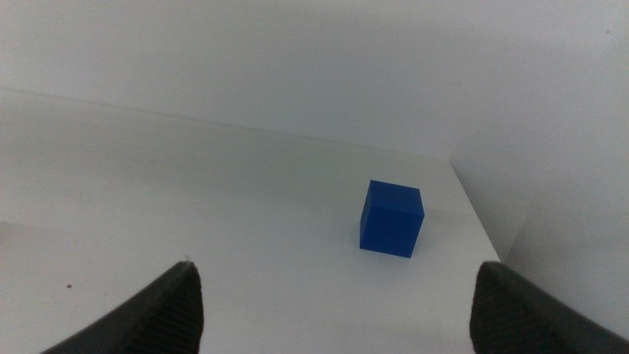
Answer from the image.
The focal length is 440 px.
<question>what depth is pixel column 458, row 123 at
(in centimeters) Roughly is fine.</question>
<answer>Its depth is about 63 cm.</answer>
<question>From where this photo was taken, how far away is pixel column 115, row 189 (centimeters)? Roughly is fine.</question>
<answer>I'd estimate 45 cm.</answer>
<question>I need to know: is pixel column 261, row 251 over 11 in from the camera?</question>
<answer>yep</answer>
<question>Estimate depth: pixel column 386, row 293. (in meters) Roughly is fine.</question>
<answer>0.39 m.</answer>
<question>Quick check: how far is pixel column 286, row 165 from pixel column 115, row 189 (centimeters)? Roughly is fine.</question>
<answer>It's about 20 cm.</answer>
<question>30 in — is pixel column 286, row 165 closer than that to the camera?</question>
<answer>yep</answer>
